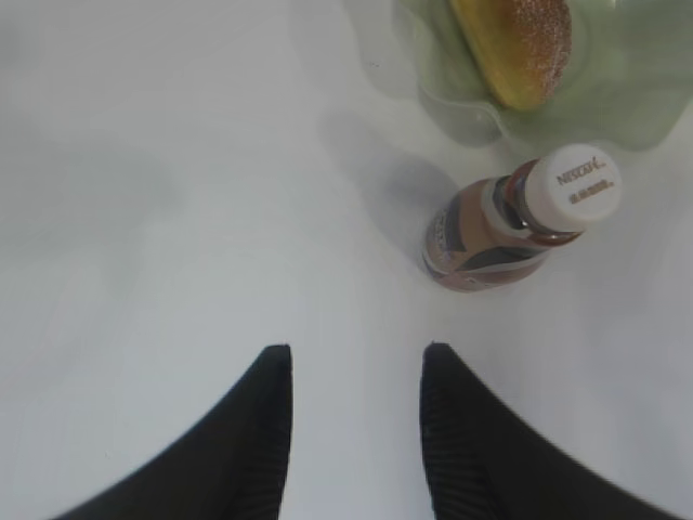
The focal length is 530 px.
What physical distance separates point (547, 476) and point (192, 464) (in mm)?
48

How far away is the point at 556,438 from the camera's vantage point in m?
0.35

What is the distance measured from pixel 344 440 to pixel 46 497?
7.08 inches

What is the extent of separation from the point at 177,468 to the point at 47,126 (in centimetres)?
35.2

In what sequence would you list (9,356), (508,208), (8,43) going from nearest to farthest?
(508,208), (9,356), (8,43)

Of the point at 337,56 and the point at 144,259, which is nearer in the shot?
the point at 144,259

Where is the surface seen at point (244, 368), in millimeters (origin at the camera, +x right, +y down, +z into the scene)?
(-65, 81, 339)

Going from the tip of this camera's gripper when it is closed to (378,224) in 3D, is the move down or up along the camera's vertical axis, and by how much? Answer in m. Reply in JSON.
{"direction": "up", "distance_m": 0.044}

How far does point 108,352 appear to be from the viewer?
1.099 ft

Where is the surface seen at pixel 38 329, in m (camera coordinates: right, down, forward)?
(-0.192, 0.054, 0.334)

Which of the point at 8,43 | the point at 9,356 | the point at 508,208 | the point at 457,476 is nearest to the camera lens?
the point at 457,476

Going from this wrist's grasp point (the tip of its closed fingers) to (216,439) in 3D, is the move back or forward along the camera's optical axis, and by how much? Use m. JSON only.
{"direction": "back", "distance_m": 0.041}

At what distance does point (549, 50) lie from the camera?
32.7 centimetres

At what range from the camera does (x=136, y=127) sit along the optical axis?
0.36 meters

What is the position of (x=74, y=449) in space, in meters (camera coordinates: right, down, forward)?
(-0.164, 0.124, 0.323)

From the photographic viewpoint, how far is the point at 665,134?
33.4 centimetres

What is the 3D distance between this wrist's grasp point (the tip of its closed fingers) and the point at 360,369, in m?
0.23

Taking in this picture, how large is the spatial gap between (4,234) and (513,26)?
1.126 feet

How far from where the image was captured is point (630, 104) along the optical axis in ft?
1.20

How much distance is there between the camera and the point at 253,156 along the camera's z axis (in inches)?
14.39

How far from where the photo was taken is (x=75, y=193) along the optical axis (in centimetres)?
35.1

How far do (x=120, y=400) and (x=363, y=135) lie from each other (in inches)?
9.17

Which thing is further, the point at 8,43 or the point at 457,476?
the point at 8,43

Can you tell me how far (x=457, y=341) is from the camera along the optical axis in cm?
35.4

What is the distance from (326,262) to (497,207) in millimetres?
143

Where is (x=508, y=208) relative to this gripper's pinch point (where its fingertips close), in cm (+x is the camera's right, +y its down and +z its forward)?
(6.8, -4.6, 11.3)

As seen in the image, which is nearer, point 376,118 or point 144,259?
point 144,259
